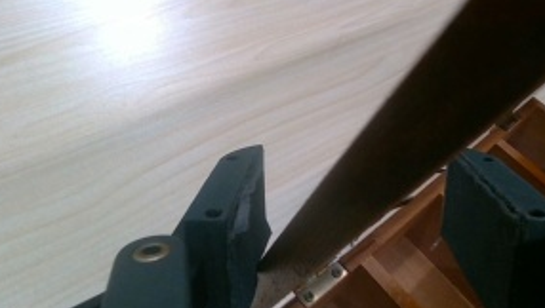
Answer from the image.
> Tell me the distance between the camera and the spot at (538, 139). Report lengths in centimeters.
roughly 27.6 cm
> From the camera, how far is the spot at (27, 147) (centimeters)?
roughly 24.8 cm
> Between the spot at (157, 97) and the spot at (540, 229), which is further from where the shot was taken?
the spot at (157, 97)
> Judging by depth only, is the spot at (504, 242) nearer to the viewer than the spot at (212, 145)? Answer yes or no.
yes
